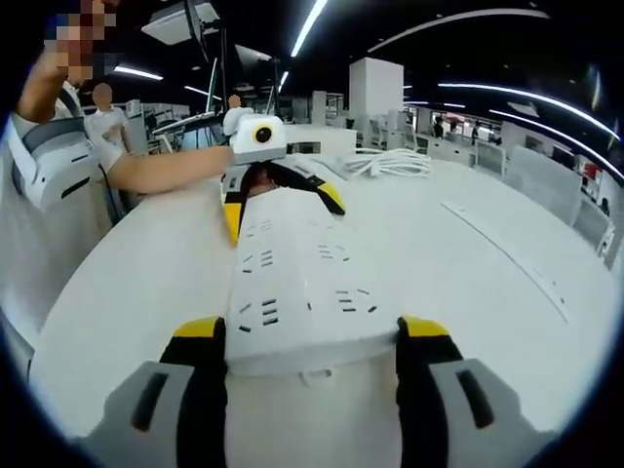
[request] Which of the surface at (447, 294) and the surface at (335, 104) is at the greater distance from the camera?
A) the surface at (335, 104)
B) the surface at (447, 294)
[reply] A)
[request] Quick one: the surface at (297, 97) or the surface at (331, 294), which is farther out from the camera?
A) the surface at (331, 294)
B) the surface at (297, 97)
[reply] B)
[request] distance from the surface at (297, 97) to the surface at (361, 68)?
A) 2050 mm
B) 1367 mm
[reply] A)
